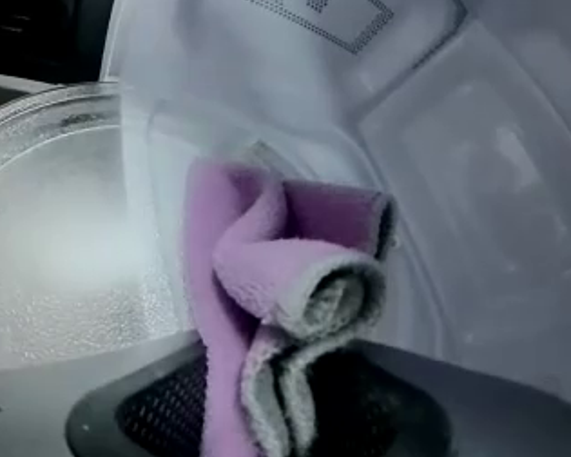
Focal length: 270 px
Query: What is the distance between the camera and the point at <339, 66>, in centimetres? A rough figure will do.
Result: 24 cm
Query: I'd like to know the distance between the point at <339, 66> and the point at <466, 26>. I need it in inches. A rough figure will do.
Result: 5 in
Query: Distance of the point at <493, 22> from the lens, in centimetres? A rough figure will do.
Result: 17 cm
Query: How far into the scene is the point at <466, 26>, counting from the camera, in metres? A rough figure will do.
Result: 0.19 m
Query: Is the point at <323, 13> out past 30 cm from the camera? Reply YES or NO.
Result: NO
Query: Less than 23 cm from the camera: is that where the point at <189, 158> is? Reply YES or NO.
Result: YES
